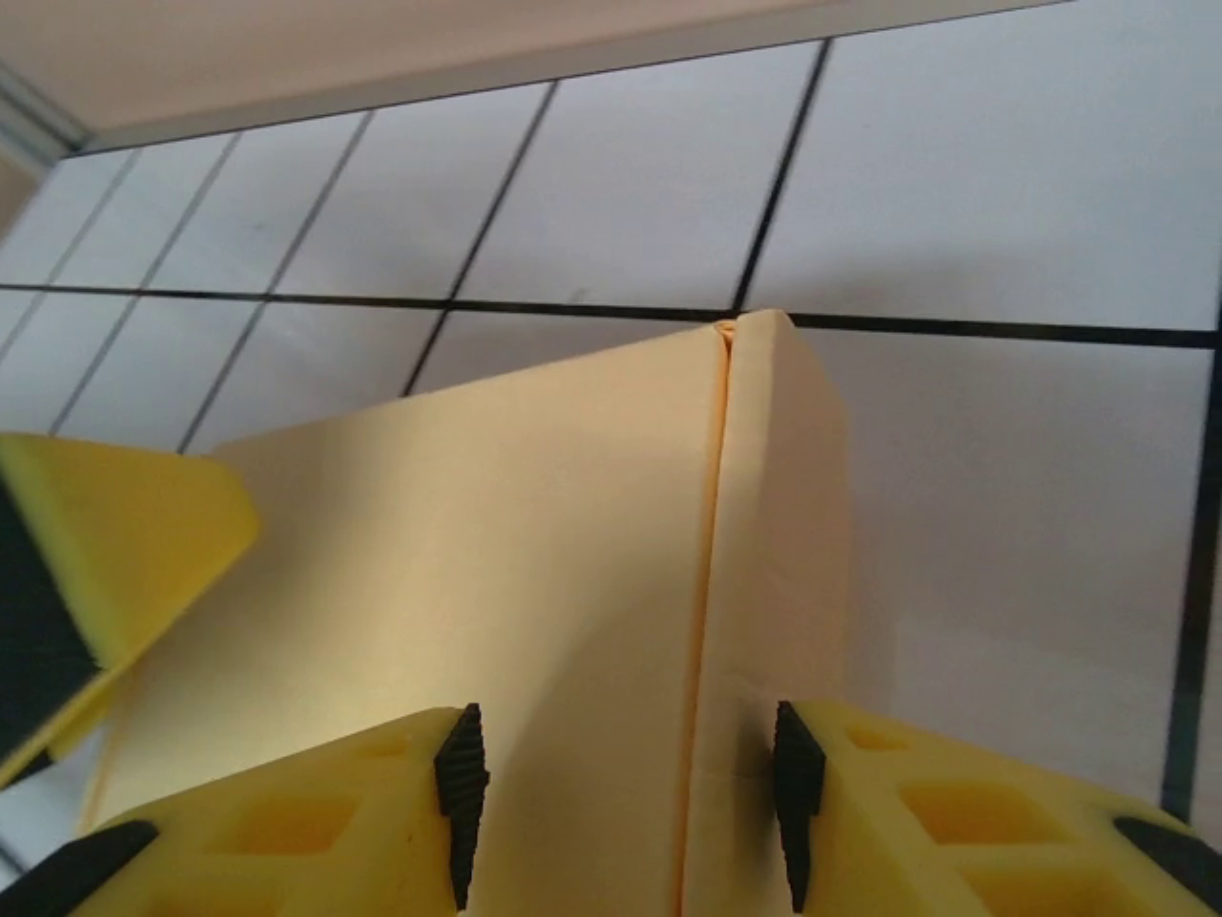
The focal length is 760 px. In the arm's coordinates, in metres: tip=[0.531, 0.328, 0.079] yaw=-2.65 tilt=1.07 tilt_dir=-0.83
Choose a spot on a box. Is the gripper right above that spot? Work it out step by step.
Box: at (537, 537)
Spot straight below the gripper: (628, 745)
Error right in the image ≈ -0.012 m
Error up in the image ≈ 0.030 m
Image right, in the arm's axes = (cos(yaw), sin(yaw)) = (cos(-2.65), sin(-2.65)) = (-0.882, -0.472)
Image up, in the arm's axes = (-sin(yaw), cos(yaw)) = (0.472, -0.882)
Move = error right * image right + error up * image up = -0.012 * (-0.882, -0.472) + 0.030 * (0.472, -0.882) = (0.025, -0.021) m
Goal = tip + move = (0.531, 0.328) + (0.025, -0.021) = (0.556, 0.307) m
Distance to move = sqrt(0.025^2 + (-0.021)^2) = 0.033 m
Lined up (within 0.02 m)? 0.033 >= 0.02, so no
